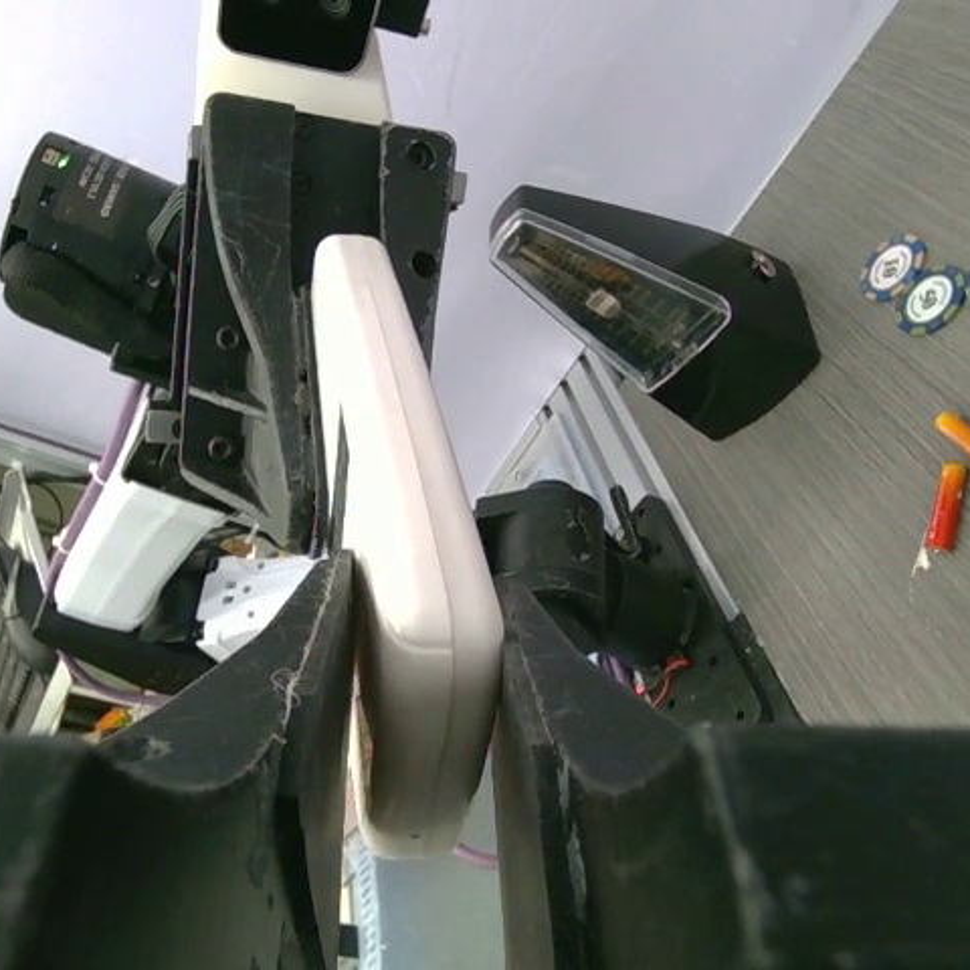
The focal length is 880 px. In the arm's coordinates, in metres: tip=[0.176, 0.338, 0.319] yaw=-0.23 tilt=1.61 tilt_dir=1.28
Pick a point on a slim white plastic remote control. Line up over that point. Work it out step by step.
Slim white plastic remote control: at (403, 526)
Spot straight below the gripper: right of the picture
Gap right in the picture: about 0.022 m (measured parallel to the ground, though from here the point appears left of the landing spot)
Gap up in the picture: about -0.010 m
Picture right, in the arm's axes = (cos(yaw), sin(yaw)) = (cos(-0.23), sin(-0.23)) = (0.974, -0.228)
Picture up, in the arm's axes = (-sin(yaw), cos(yaw)) = (0.228, 0.974)
Move = gap right * picture right + gap up * picture up = 0.022 * (0.974, -0.228) + (-0.010) * (0.228, 0.974) = (0.019, -0.015) m
Goal = tip + move = (0.176, 0.338) + (0.019, -0.015) = (0.195, 0.323) m
Distance to move = sqrt(0.019^2 + (-0.015)^2) = 0.024 m
Lined up before moving (within 0.02 m)? 0.024 >= 0.02, so no
